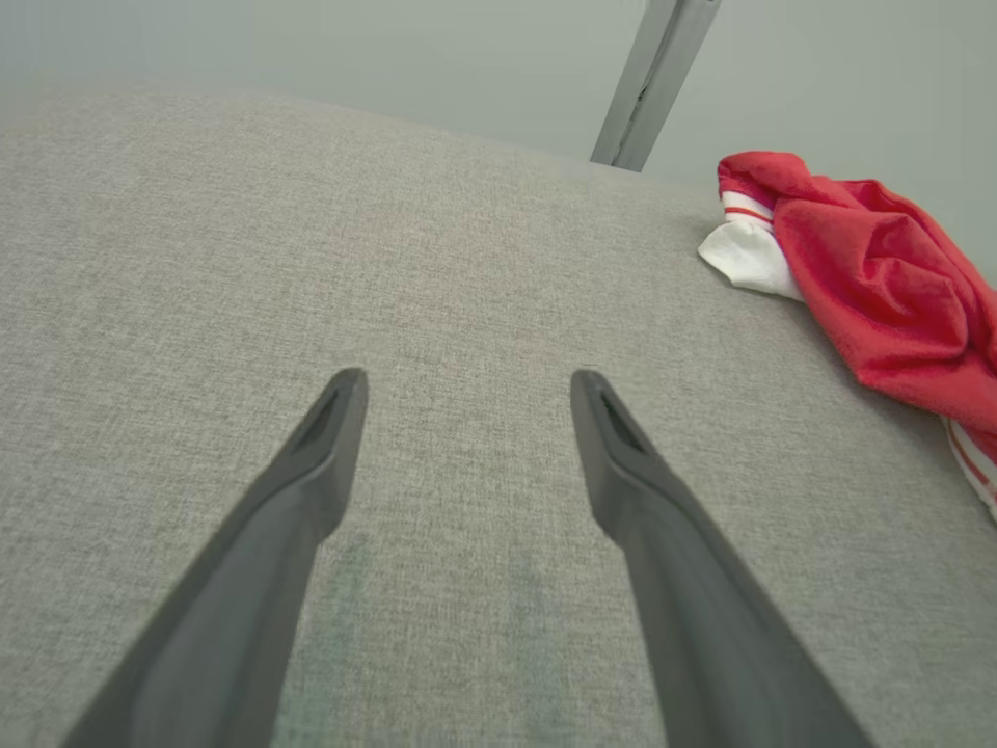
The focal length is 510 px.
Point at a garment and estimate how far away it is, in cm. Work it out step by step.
Location: (922, 328)
Edges: (874, 387), (977, 272)
Span in the image = sqrt((977 - 874)^2 + (387 - 272)^2) = 154 px
Actual span: about 6.8 cm
Distance from the camera = focal length * actual span / span in the image = 510 * 6.8 / 154 = 22.5 cm
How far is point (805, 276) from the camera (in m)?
0.249
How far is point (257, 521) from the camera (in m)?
0.071
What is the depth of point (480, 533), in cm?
15.0
